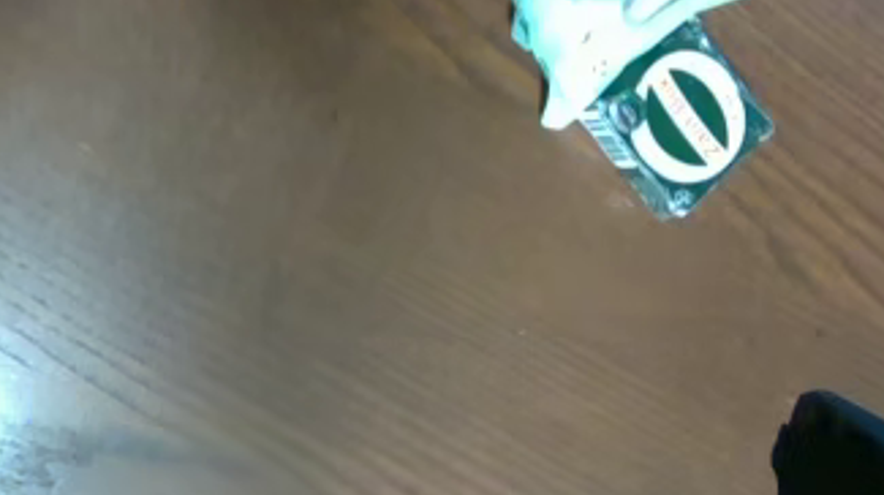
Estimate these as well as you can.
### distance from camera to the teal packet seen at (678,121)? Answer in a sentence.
The estimated depth of the teal packet seen at (678,121) from the camera is 37.5 cm.

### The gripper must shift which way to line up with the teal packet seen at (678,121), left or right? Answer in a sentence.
To bring the tool in line with the teal packet seen at (678,121), nudge it right.

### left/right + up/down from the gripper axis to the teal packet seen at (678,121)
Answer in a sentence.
The alignment correction needed for the teal packet seen at (678,121) in the gripper frame is 14.2 cm right and 8.8 cm down.

